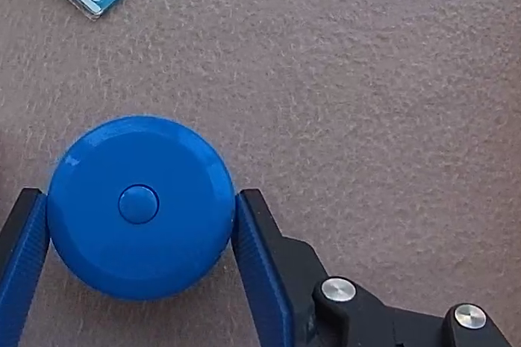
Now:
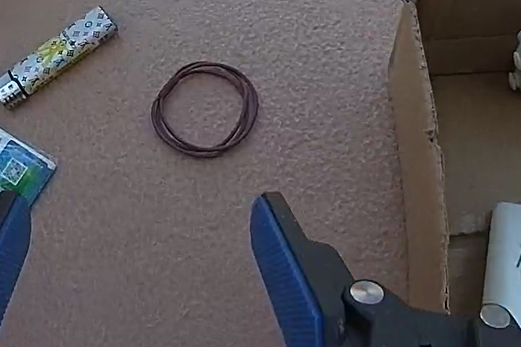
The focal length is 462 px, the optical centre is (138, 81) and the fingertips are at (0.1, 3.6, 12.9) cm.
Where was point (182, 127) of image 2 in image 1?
out of view
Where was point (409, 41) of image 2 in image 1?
out of view
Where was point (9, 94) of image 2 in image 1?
out of view
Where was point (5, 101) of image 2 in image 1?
out of view
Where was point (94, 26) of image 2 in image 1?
out of view
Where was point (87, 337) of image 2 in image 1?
[217, 143]
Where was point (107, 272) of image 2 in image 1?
[252, 62]
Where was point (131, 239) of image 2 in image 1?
[287, 29]
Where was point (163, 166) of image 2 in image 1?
out of view
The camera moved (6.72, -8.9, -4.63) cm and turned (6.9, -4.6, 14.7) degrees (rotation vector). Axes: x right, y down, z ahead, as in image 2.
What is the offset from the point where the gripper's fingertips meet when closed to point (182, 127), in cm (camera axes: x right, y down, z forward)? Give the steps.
Match in image 1: out of view, so can't triangulate
Depth: about 22.9 cm
Right of the camera = (x - centre x) * depth / focal length = (182 - 138) * 22.9 / 462 = 2.2 cm
Down from the camera = (y - centre y) * depth / focal length = (127 - 81) * 22.9 / 462 = 2.3 cm
From the fingertips = (right, down, depth) - fingertips = (2.2, 2.3, 22.9) - (0.1, 3.6, 12.9) = (2.1, -1.3, 10.0) cm
Between the fingers? no
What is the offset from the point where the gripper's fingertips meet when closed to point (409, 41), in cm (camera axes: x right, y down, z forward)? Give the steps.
Match in image 1: out of view, so can't triangulate
Depth: about 15.1 cm
Right of the camera: about 10.1 cm
Down from the camera: about -1.5 cm
From the fingertips = (right, down, depth) - fingertips = (10.1, -1.5, 15.1) - (0.1, 3.6, 12.9) = (10.0, -5.1, 2.2) cm
Between the fingers? no
